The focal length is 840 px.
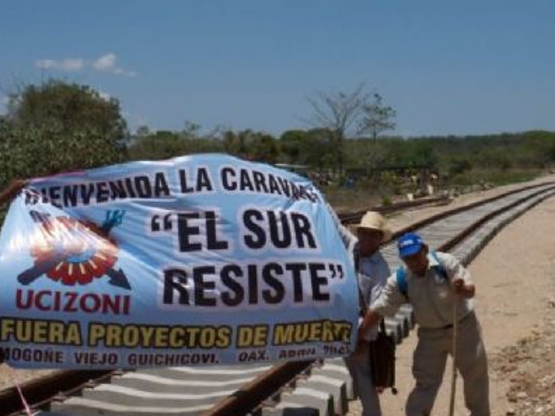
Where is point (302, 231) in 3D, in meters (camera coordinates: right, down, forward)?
(0.17, 0.17, 5.81)

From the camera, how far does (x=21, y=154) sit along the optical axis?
19.9 metres

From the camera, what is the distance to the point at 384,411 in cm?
714

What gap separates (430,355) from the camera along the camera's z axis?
235 inches

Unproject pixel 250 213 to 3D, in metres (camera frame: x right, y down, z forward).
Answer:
(-0.18, 0.04, 5.76)

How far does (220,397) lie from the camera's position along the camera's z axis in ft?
21.9

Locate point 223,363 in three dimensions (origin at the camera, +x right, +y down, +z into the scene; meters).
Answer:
(-0.35, 1.01, 5.52)

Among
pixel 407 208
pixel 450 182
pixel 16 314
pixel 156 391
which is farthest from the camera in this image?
pixel 450 182

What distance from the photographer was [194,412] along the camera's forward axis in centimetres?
637

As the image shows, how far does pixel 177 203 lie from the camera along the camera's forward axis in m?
5.78

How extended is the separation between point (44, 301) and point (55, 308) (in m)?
0.08

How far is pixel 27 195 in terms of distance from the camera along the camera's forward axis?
582 cm

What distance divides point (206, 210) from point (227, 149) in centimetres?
4009

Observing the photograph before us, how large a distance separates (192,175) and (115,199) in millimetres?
544

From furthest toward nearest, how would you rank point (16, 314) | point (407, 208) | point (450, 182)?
point (450, 182) → point (407, 208) → point (16, 314)

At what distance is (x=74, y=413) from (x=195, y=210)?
192cm

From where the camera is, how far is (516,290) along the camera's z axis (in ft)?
46.5

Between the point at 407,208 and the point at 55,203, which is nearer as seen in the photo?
the point at 55,203

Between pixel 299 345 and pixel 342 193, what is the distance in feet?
117

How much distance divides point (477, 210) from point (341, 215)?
24.3ft

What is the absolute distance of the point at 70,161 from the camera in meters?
20.8

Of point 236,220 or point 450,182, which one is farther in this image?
point 450,182

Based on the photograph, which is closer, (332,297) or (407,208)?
(332,297)
